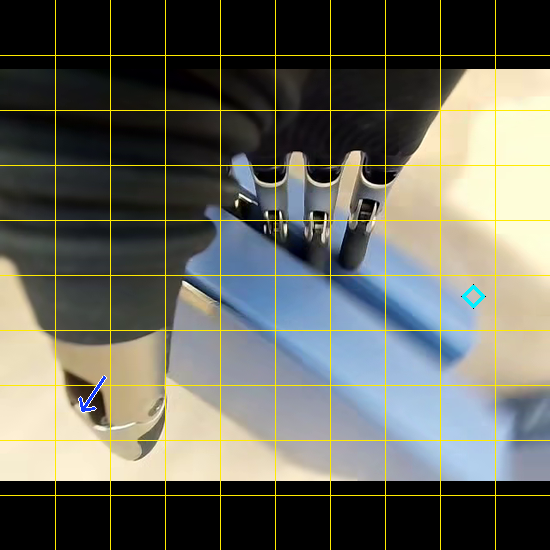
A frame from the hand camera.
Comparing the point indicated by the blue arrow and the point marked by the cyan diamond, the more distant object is the point marked by the cyan diamond.
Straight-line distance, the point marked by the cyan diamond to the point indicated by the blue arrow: 0.21 m.
